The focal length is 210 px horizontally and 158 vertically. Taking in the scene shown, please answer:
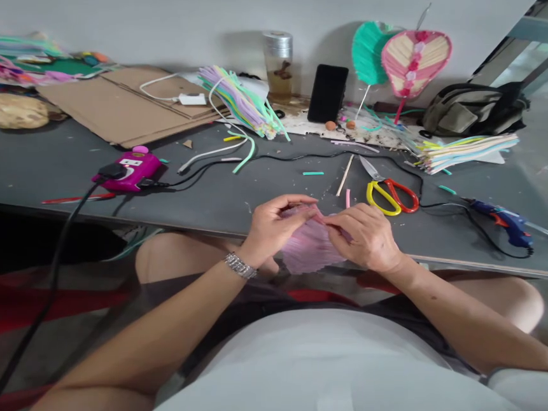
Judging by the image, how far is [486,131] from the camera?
435mm

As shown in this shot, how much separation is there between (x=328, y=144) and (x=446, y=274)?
48.8 cm

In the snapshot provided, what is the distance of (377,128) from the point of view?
0.509 meters

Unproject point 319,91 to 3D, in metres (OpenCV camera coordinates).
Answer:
(0.114, -0.376, 0.492)

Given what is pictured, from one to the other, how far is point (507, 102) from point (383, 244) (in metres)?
0.619

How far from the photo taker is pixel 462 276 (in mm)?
375

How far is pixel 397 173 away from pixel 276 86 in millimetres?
444

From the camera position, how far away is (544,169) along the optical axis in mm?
1255

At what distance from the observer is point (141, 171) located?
0.429 metres

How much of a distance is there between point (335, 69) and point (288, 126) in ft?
0.669

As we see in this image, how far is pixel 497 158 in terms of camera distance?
42.5 cm

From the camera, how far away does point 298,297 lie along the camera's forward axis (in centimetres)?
47.4

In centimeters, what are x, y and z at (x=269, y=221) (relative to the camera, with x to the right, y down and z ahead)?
(-0.4, 2.8, 28.9)

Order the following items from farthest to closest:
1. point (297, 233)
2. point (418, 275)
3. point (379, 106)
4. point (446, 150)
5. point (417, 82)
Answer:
1. point (379, 106)
2. point (417, 82)
3. point (446, 150)
4. point (297, 233)
5. point (418, 275)

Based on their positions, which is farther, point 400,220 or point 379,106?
point 379,106

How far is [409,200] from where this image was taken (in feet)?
1.202

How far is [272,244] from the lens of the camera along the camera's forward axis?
279 millimetres

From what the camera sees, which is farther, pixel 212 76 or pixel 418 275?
pixel 212 76

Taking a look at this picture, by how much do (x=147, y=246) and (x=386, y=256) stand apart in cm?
37.5

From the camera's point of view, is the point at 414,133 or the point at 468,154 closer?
the point at 468,154

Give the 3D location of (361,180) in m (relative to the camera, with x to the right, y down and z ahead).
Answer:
(0.187, -0.072, 0.413)

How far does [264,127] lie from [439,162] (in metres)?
0.416

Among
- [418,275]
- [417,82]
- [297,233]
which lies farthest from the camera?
[417,82]
